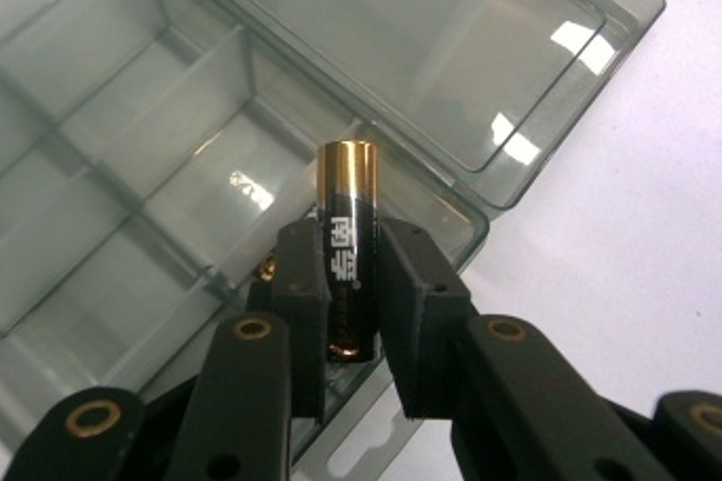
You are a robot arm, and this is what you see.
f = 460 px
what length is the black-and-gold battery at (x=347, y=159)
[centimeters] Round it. Approx. 4 centimeters.
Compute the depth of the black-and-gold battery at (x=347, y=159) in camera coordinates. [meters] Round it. Approx. 0.09 meters.
